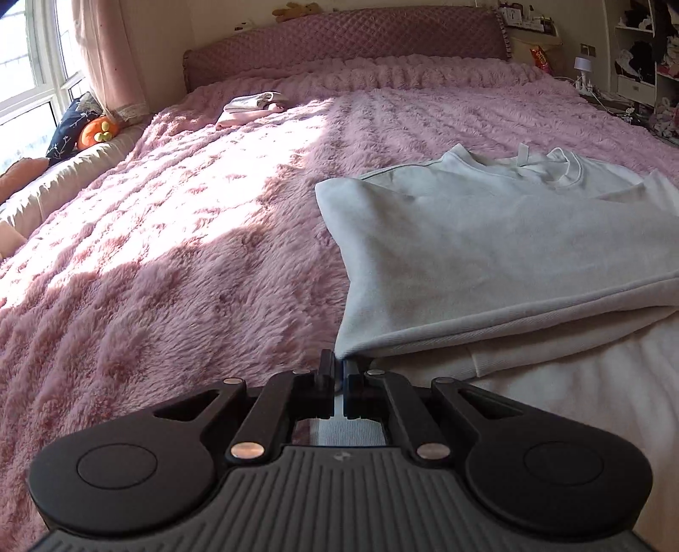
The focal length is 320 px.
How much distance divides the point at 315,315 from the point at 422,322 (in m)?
0.070

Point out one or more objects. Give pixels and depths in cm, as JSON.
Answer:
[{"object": "pink blanket", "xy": [169, 254], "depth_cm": 28.3}, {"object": "quilted headboard", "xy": [339, 38], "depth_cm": 144.5}]

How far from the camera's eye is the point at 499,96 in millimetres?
911

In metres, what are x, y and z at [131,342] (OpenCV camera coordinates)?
(-0.156, 0.045, 0.196)

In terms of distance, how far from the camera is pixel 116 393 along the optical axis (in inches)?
6.36

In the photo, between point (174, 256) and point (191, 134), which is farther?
point (191, 134)

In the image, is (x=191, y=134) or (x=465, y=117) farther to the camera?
(x=191, y=134)

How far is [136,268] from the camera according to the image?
0.276 metres

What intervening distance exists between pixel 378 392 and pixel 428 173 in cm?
29.7

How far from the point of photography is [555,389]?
12.8 centimetres

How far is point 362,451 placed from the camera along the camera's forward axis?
0.060 m

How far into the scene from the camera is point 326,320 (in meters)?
0.190

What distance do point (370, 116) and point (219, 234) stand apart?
57.5cm

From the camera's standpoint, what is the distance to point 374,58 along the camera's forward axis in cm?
148.9

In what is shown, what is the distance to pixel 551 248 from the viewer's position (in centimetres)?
20.5

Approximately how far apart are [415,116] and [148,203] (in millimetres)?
583

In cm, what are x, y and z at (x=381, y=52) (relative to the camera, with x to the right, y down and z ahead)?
(23.6, -133.0, 146.3)

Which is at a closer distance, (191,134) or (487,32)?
(191,134)
